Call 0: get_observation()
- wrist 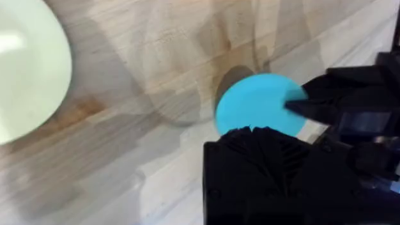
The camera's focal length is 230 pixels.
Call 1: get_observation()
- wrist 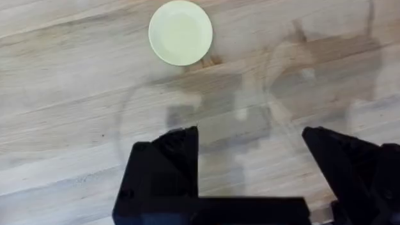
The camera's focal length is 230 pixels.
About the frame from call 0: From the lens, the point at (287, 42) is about 361 mm away.
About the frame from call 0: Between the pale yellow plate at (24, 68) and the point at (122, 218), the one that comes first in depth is the pale yellow plate at (24, 68).
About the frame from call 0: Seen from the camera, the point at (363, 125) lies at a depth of 237 mm.
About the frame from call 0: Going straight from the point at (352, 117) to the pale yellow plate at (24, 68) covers 283 mm.
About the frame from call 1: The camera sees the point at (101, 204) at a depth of 443 mm.
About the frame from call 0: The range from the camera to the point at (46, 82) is 164 mm.
